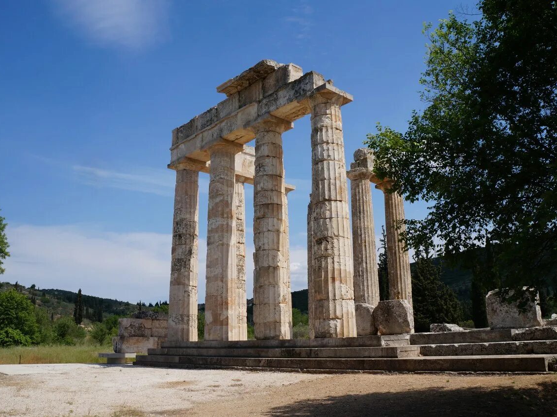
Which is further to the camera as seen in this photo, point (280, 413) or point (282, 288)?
point (282, 288)

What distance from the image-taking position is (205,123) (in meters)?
19.8

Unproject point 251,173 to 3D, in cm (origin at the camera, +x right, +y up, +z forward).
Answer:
(-122, 162, 2267)

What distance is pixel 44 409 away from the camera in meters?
7.91

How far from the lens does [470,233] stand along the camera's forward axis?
26.2 ft

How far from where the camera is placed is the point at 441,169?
8612 mm

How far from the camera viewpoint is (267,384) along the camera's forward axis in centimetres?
1037

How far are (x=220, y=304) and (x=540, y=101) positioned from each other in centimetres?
1278

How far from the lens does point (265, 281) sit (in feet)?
52.2

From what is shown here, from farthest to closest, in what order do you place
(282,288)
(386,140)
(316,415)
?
(282,288) > (386,140) > (316,415)

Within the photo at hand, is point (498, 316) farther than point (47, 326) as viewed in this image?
No

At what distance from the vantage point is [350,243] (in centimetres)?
1460

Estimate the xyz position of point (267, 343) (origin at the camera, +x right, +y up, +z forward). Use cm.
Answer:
(-33, -399, 1464)

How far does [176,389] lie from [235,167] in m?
12.7

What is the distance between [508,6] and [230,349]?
12.1 metres

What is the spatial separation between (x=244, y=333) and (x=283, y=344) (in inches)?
190

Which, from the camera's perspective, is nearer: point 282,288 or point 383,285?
point 282,288

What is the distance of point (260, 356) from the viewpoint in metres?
14.3

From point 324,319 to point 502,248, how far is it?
7138 mm

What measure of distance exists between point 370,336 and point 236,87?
10556 millimetres

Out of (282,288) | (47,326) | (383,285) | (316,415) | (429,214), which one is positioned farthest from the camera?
(47,326)

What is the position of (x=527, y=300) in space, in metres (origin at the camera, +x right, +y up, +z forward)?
(3.29, -1.22, 6.58)

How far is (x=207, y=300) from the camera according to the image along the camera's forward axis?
18.0 metres
